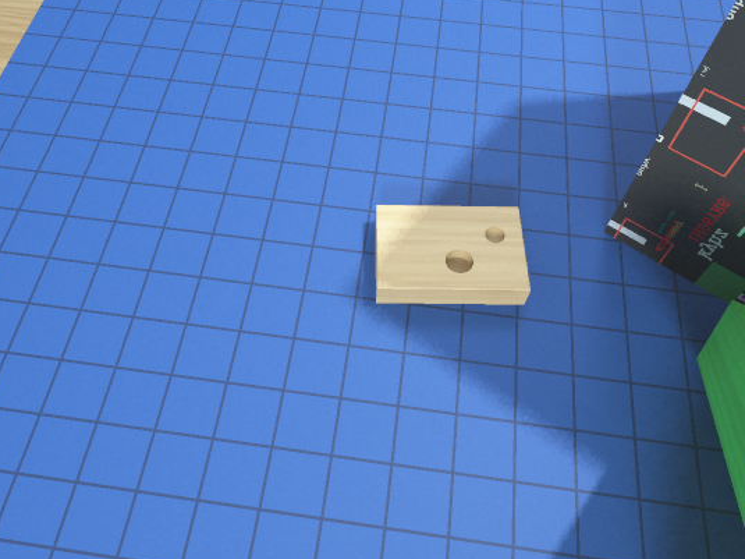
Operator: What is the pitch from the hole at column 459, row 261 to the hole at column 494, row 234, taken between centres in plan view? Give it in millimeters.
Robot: 21
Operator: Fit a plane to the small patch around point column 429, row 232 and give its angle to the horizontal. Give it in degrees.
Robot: 0
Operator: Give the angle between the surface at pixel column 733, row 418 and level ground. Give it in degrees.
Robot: 90
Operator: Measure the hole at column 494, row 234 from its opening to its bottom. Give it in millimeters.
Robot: 3
